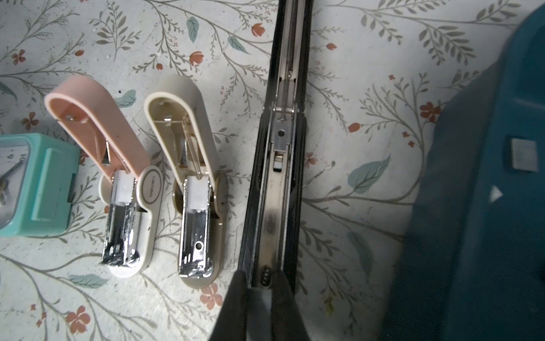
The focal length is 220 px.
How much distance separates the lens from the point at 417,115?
15.3cm

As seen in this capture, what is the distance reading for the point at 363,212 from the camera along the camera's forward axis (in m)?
0.14

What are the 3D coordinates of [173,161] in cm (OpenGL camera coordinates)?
(-5.3, 0.5, -11.5)

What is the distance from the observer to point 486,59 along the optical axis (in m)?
0.16

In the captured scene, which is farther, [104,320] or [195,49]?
[195,49]

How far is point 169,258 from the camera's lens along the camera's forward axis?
144 millimetres

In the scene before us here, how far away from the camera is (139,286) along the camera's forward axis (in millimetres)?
142

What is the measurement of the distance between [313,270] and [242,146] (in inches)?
3.45

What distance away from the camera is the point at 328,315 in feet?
0.45

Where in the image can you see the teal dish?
(543, 66)

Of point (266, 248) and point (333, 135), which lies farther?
point (333, 135)

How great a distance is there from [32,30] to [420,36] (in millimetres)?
327

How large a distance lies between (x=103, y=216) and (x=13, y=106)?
0.13 metres

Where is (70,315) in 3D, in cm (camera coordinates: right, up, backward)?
(-13.1, -8.8, -14.1)

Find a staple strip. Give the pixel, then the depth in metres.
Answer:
(258,306), 0.075 metres

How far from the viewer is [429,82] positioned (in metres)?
0.16

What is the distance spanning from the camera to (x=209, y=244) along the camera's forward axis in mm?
128

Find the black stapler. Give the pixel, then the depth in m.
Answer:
(284, 135), 0.123 m

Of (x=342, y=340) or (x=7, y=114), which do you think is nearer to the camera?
(x=342, y=340)

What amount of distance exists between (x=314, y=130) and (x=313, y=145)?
1.1cm
